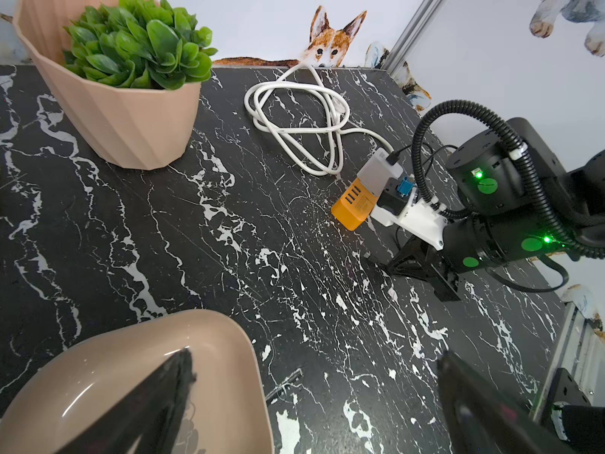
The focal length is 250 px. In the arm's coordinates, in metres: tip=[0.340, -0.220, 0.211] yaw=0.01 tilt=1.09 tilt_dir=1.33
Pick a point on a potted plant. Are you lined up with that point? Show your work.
Potted plant: at (122, 60)
Spot straight below the gripper: (239, 380)
Error right in the image ≈ -0.140 m
Error up in the image ≈ 0.206 m
Image right, in the arm's axes = (cos(yaw), sin(yaw)) = (cos(0.01), sin(0.01)) = (1.000, 0.010)
Image up, in the arm's axes = (-sin(yaw), cos(yaw)) = (-0.010, 1.000)
Move = error right × image right + error up × image up = -0.140 × (1.000, 0.010) + 0.206 × (-0.010, 1.000) = (-0.142, 0.205) m
New position = tip + move = (0.340, -0.220) + (-0.142, 0.205) = (0.198, -0.015) m
Distance to move = √((-0.142)² + 0.205²) = 0.249 m
Lined up (within 0.02 m)? 0.249 ≥ 0.02, so no
